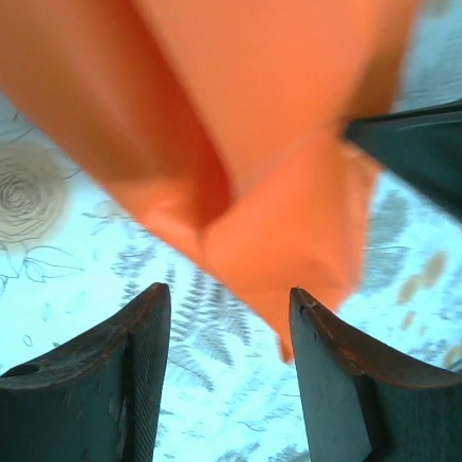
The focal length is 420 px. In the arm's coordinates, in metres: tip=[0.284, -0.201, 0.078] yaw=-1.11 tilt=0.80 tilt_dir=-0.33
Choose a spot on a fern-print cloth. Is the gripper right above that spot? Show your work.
Fern-print cloth: pixel (14, 254)
Where the gripper would land: (144, 240)
Offset right in the image ≈ -0.059 m
Offset up in the image ≈ 0.006 m (as if seen from straight overhead; perspective puts the point's pixel below the landing spot)
Image right, in the arm's axes = (cos(yaw), sin(yaw)) = (cos(-1.11), sin(-1.11)) = (0.445, -0.896)
Image up, in the arm's axes = (-sin(yaw), cos(yaw)) = (0.896, 0.445)
Move = offset right × image right + offset up × image up = -0.059 × (0.445, -0.896) + 0.006 × (0.896, 0.445) = (-0.021, 0.056) m
Goal = tip + move = (0.284, -0.201) + (-0.021, 0.056) = (0.263, -0.145) m
Length of the move = √((-0.021)² + 0.056²) = 0.060 m
Lined up (within 0.02 m)? 0.060 ≥ 0.02, so no
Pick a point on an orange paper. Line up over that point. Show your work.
Orange paper: pixel (100, 77)
Where the gripper would land: (144, 240)
Offset right in the image ≈ -0.018 m
Offset up in the image ≈ 0.075 m
Image right, in the arm's axes = (cos(yaw), sin(yaw)) = (cos(-1.11), sin(-1.11)) = (0.445, -0.896)
Image up, in the arm's axes = (-sin(yaw), cos(yaw)) = (0.896, 0.445)
Move = offset right × image right + offset up × image up = -0.018 × (0.445, -0.896) + 0.075 × (0.896, 0.445) = (0.059, 0.050) m
Goal = tip + move = (0.284, -0.201) + (0.059, 0.050) = (0.343, -0.151) m
Length of the move = √(0.059² + 0.050²) = 0.077 m
Lined up before the move (within 0.02 m)? 0.077 ≥ 0.02, so no
